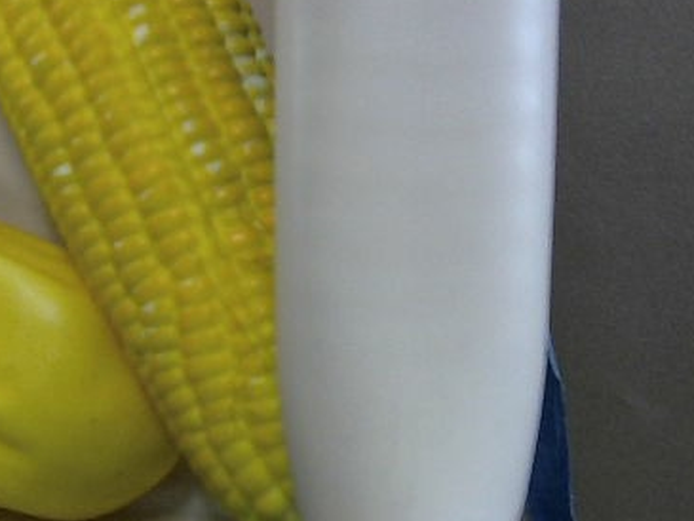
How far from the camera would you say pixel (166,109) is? It's 149 millimeters away.
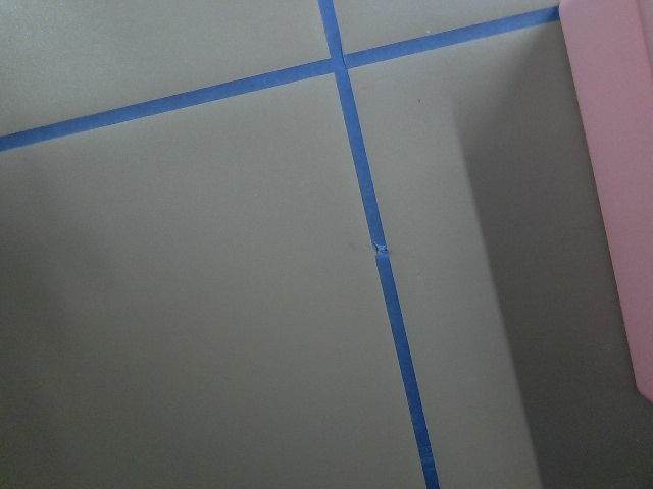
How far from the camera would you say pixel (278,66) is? It's 334 millimeters away.
